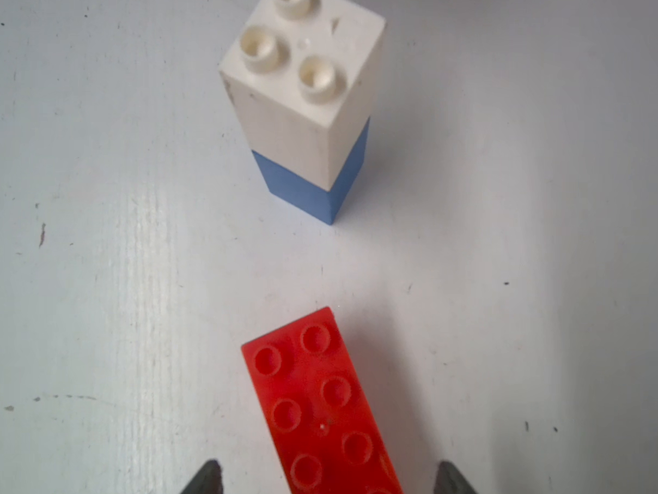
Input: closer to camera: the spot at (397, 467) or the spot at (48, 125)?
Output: spot at (397, 467)
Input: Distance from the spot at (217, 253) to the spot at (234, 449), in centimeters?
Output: 7.7
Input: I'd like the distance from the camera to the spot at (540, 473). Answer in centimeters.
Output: 14.2
